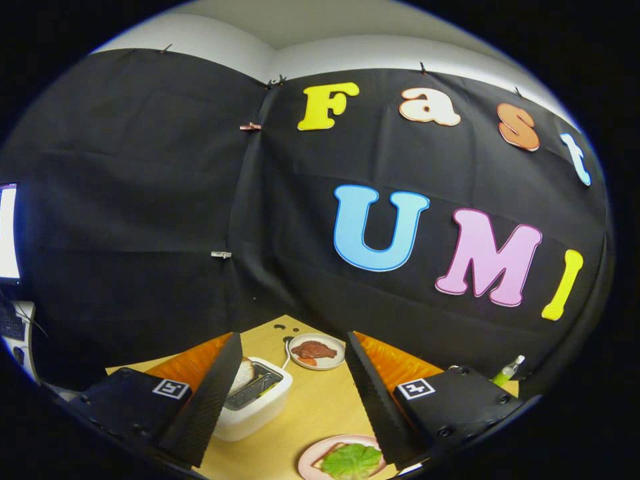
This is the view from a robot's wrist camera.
A straight line from the white toaster near (253, 407) to the white plate near (327, 363) would be 399 millimetres long.
The camera is separated from pixel (292, 263) by 899 millimetres.
The camera is separated from the white toaster near (253, 407) by 239 millimetres.
Pixel (203, 167) and the table near (320, 407) sit about 1067 millimetres from each other.
The white plate near (327, 363) lies at roughly 590 millimetres from the camera.
Of pixel (218, 142) and the table near (320, 407), the camera is closer to the table near (320, 407).
